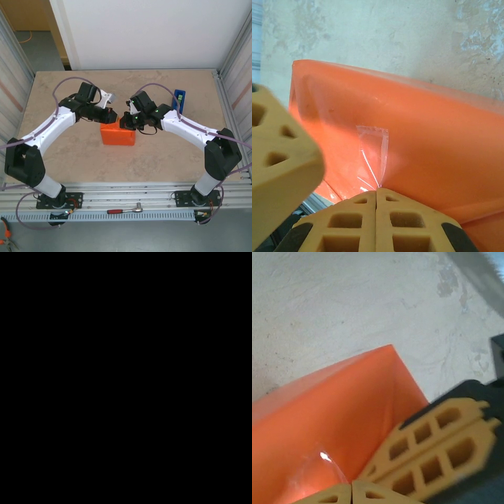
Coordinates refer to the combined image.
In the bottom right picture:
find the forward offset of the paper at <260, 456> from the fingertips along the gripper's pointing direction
Projected onto the approach axis, the distance from the fingertips to the paper at <260, 456> comes to 10 mm.
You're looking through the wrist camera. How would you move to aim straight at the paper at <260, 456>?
To point right at the paper at <260, 456>, I need to shift 31 mm to the left and 6 mm up.
